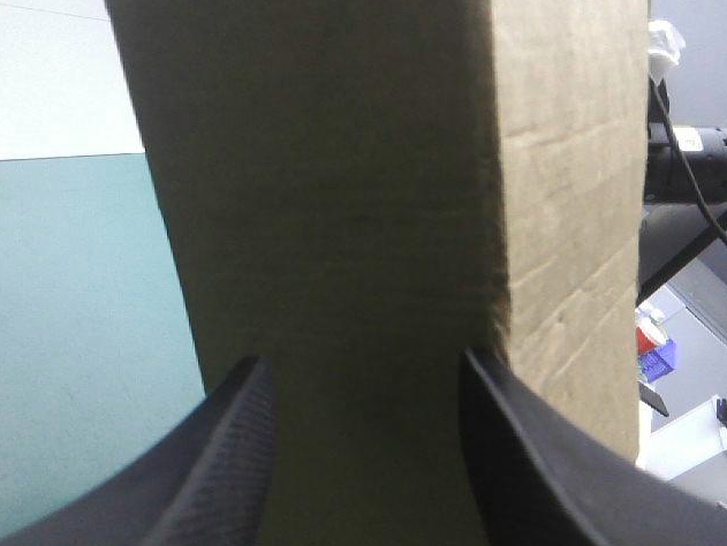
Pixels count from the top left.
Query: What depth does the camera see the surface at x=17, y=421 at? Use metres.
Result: ~0.437 m
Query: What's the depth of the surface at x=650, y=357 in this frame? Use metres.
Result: ~1.547 m
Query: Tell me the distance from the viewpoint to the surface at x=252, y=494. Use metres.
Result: ~0.101 m
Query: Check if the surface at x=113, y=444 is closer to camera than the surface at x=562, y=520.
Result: no
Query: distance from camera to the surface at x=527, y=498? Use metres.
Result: ~0.079 m
